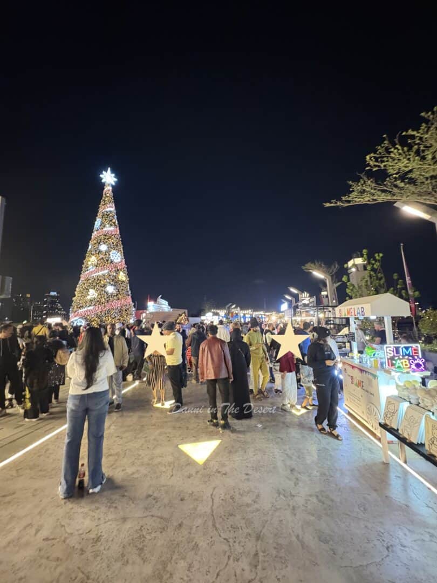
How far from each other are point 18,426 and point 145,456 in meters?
3.12

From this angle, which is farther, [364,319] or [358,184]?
[364,319]

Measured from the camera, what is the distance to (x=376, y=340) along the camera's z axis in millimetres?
8141

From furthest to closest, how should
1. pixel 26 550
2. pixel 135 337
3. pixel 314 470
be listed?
1. pixel 135 337
2. pixel 314 470
3. pixel 26 550

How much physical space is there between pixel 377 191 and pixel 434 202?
3.23 ft

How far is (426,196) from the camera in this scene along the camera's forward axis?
4871mm

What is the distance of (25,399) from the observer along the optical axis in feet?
17.9

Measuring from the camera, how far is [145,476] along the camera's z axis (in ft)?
11.0

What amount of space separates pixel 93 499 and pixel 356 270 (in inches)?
1336

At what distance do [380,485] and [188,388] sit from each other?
5.87m

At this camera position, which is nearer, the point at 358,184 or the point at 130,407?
the point at 358,184

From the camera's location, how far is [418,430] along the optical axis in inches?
112

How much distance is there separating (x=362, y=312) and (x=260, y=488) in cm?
401

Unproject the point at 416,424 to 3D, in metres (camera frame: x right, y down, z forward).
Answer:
(2.17, 1.46, 2.90)

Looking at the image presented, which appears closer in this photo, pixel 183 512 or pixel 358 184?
pixel 183 512

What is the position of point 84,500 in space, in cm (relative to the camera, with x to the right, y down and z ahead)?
(-148, 231, 293)

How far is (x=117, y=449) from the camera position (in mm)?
4121

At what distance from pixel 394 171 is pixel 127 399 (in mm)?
7804

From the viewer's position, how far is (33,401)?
5.46 m

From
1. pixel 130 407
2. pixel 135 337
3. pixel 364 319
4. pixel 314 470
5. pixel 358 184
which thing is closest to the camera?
pixel 314 470

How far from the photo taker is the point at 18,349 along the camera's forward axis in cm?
608

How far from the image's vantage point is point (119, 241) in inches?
804

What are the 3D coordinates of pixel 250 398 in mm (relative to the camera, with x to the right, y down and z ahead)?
(818, 2730, 6734)
